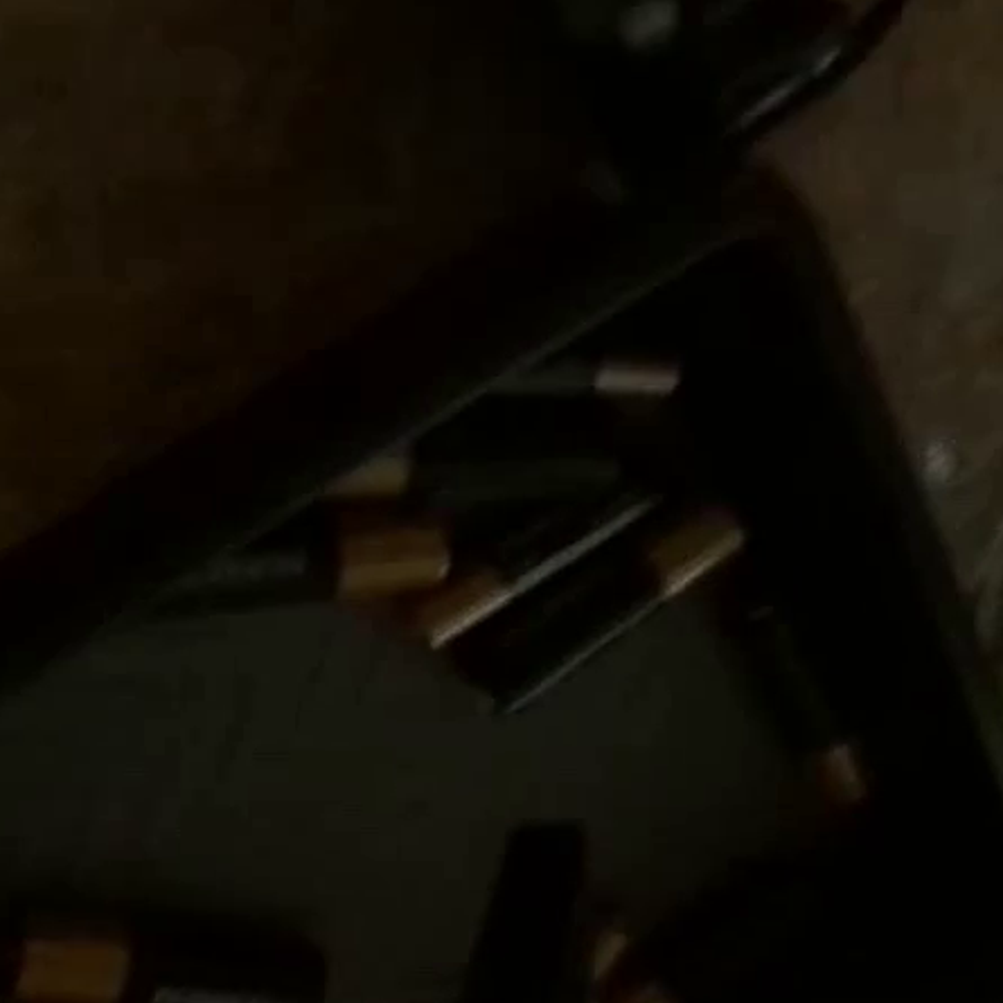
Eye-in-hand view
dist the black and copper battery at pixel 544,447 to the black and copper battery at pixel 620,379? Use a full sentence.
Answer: Measured in 3D, the distance from the black and copper battery at pixel 544,447 to the black and copper battery at pixel 620,379 is 1.5cm.
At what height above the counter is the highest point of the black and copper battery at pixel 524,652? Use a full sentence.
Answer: Measured up from the counter, the highest point of the black and copper battery at pixel 524,652 is at 1.6cm.
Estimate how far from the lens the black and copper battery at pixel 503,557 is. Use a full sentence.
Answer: The black and copper battery at pixel 503,557 lies at roughly 24.3cm from the camera.
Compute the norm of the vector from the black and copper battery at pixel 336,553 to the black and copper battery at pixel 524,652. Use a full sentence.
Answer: Going straight from the black and copper battery at pixel 336,553 to the black and copper battery at pixel 524,652 covers 4.0cm.
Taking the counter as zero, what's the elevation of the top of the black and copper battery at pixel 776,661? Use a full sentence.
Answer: The top of the black and copper battery at pixel 776,661 is 1.6cm above the counter.
